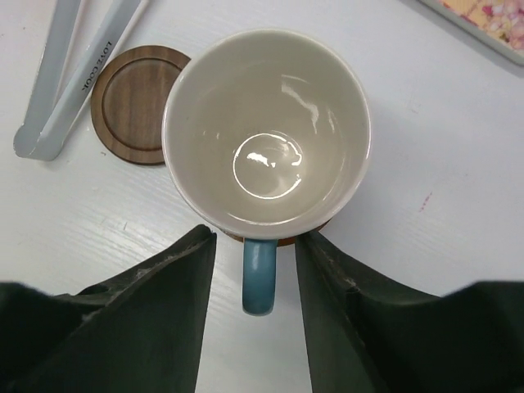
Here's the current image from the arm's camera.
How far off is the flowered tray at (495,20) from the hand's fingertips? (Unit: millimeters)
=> 241 mm
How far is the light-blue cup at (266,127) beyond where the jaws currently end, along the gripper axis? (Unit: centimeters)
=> 4.0 cm
